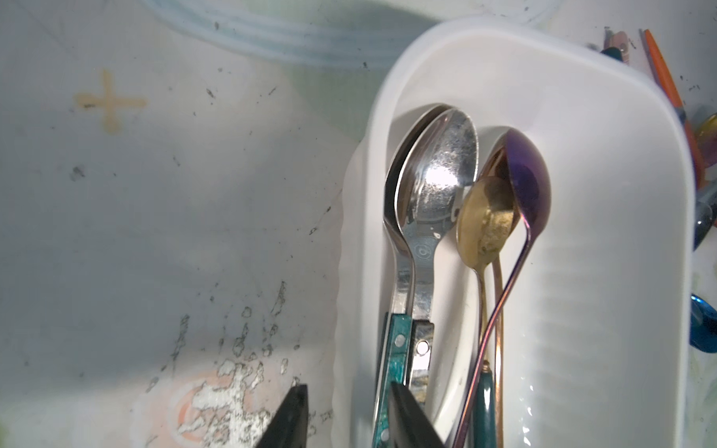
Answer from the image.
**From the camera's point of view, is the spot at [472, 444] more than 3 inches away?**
Yes.

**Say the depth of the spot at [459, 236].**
0.134 meters.

